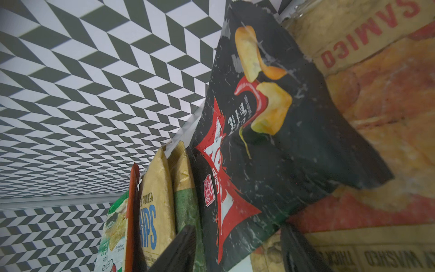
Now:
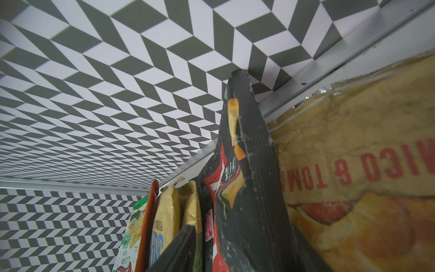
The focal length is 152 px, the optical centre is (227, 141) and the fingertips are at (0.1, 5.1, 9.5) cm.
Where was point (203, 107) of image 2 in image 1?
[182, 71]
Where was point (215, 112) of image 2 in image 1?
[194, 77]
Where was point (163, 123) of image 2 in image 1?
[141, 95]
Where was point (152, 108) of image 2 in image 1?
[127, 76]
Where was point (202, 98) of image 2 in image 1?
[181, 60]
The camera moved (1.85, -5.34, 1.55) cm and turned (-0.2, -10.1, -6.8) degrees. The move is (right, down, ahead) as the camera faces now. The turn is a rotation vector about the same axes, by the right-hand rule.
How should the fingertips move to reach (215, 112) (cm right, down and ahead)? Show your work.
Match in image 1: (194, 77)
Lens distortion: small
With the camera's turn undone = (194, 77) rotated by (0.2, 10.1, 6.8) degrees = (229, 76)
Disparity in y = 76 - 112 = -36 px
Pixels from centre = 76 - 141 = -65 px
Depth = (focal length * move down - pixels from centre * move ahead) / disparity = (152 * (-5.34) - (-65) * 1.55) / (-36) = (-811.68 - (-100.75)) / (-36) = -710.93 / (-36) = 19.7 cm
Right of the camera ≈ -1.6 cm
Down from the camera ≈ -3.6 cm
Offset = (right, down, depth) - fingertips = (-1.6, -3.6, 19.7) - (0.1, 5.1, 9.5) = (-1.7, -8.7, 10.2) cm
If I closed now, would that point be between the fingertips? no
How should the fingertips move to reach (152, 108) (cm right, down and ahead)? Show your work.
Match in image 1: (127, 76)
Lens distortion: small
With the camera's turn undone = (127, 76) rotated by (0.2, 10.1, 6.8) degrees = (169, 72)
Disparity in y = 72 - 108 = -36 px
Pixels from centre = 72 - 141 = -69 px
Depth = (focal length * move down - pixels from centre * move ahead) / disparity = (152 * (-5.34) - (-69) * 1.55) / (-36) = (-811.68 - (-106.95)) / (-36) = -704.73 / (-36) = 19.6 cm
Right of the camera ≈ -9.8 cm
Down from the camera ≈ -4.0 cm
Offset = (right, down, depth) - fingertips = (-9.8, -4.0, 19.6) - (0.1, 5.1, 9.5) = (-9.9, -9.1, 10.1) cm
If I closed now, would that point be between the fingertips? no
